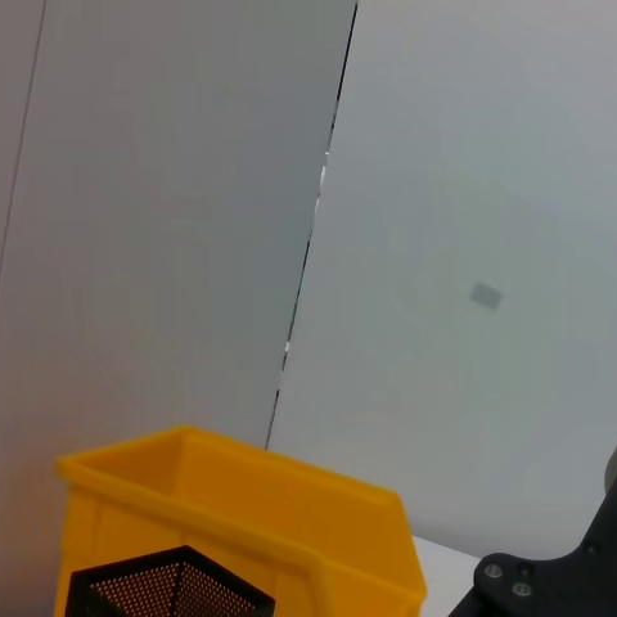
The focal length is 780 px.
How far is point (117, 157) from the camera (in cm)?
53.0
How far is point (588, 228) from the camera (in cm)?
77.8
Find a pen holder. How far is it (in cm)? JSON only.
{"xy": [171, 586], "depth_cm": 42.2}
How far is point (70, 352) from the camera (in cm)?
52.9
